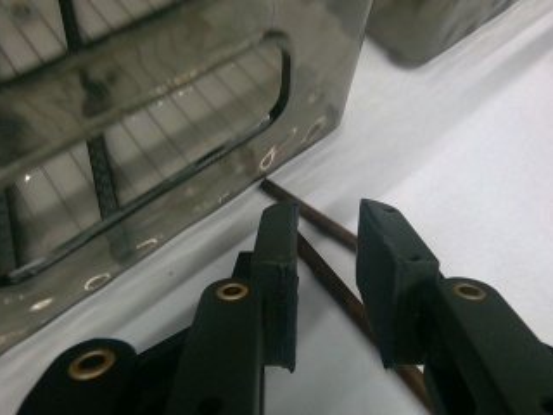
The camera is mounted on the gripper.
When point (25, 258) and point (18, 294) are compared by camera distance, the farther is point (25, 258).
Measured from the camera, the closer of point (417, 350) and point (545, 64) is point (417, 350).
Of the pair point (301, 289) and point (453, 23), the one farther out is point (453, 23).
The segment joining point (453, 23) and point (18, 294) has a length of 171 millimetres.
The estimated depth of point (444, 47) from the camera is 158 millimetres.
The actual distance between point (25, 258) and point (417, 350) is close to 120 millimetres.
Taking depth into account, point (545, 64) and point (444, 47) are 47 millimetres apart.
